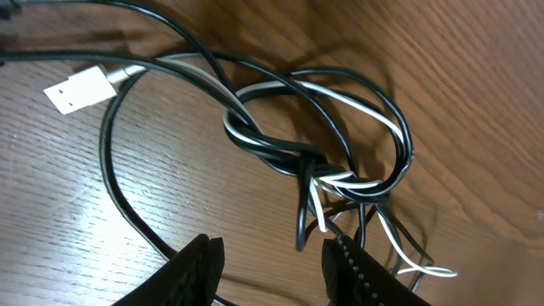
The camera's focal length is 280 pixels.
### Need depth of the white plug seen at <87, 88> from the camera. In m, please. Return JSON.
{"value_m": 0.135}

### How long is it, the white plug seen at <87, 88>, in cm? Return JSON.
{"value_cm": 2.9}

